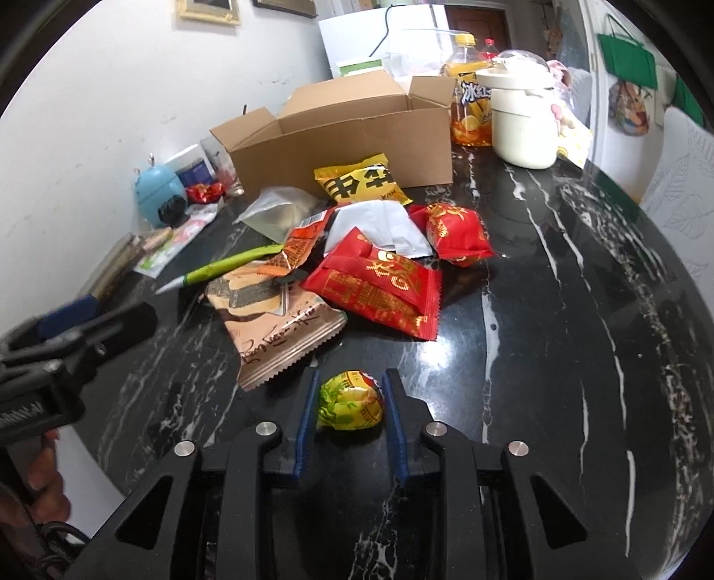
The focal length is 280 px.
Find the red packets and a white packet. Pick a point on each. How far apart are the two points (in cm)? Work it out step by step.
Red packets: pixel (378, 286), depth ≈ 14.7 cm
White packet: pixel (384, 227), depth ≈ 18.8 cm
Gap in the image plane ≈ 4.5 cm
Depth gap = 18.8 - 14.7 = 4.1 cm
Total distance = √(gap in the image plane² + depth gap²) = √(4.5² + 4.1²) = 6.1 cm
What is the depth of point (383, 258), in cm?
15.6
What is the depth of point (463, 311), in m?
0.15
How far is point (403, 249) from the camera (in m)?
0.19
